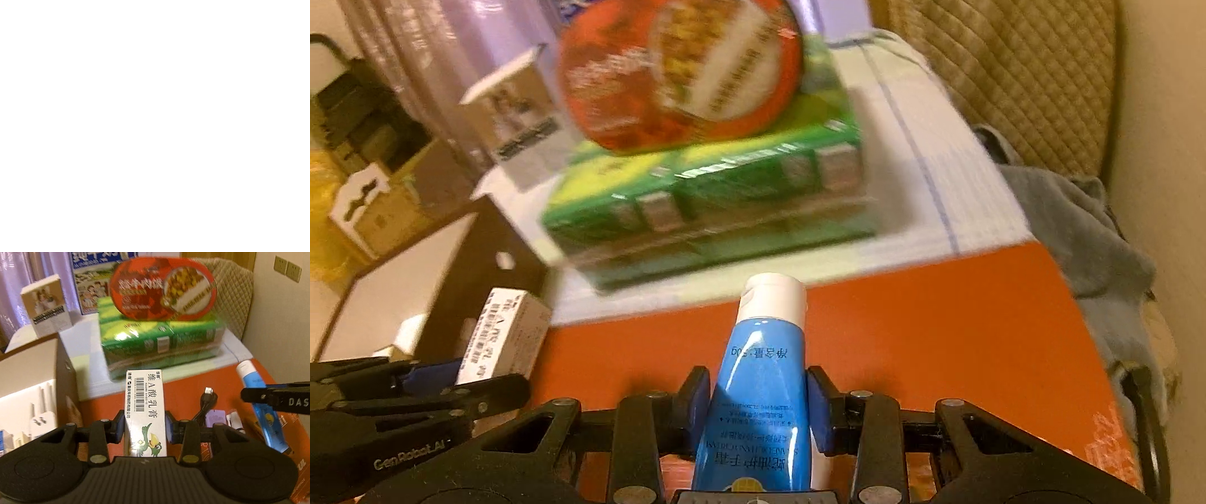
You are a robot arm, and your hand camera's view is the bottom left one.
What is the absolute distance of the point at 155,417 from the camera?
0.14 m

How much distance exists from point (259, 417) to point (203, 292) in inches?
9.69

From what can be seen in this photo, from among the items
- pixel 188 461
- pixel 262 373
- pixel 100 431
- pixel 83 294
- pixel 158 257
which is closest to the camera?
pixel 188 461

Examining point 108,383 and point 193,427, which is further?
point 108,383

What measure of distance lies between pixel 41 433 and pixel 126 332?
242mm

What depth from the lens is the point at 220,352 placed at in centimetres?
39.7

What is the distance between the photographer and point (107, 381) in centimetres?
33.1

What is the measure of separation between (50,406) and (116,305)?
9.87 inches

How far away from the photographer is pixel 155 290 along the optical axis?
0.878ft

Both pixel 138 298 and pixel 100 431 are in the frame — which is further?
pixel 138 298

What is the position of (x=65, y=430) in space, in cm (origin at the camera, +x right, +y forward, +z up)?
(-5.4, 8.2, -3.3)

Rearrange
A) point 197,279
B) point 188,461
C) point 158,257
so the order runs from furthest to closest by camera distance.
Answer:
point 197,279 > point 158,257 > point 188,461

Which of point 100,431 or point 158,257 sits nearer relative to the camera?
point 100,431

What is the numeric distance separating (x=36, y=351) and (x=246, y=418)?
1.456 feet

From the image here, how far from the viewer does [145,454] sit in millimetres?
123

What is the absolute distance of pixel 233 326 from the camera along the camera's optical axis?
0.80 meters

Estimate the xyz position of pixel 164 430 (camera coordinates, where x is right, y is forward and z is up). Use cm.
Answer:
(0.9, 13.4, -4.6)

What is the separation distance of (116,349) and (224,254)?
73.6cm

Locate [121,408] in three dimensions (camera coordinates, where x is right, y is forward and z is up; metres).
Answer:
(-0.064, 0.293, -0.058)

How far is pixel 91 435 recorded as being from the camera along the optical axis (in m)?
0.08

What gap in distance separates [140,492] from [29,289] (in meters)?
0.53

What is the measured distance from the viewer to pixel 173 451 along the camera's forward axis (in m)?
0.24

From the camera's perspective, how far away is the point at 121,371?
31.4 cm
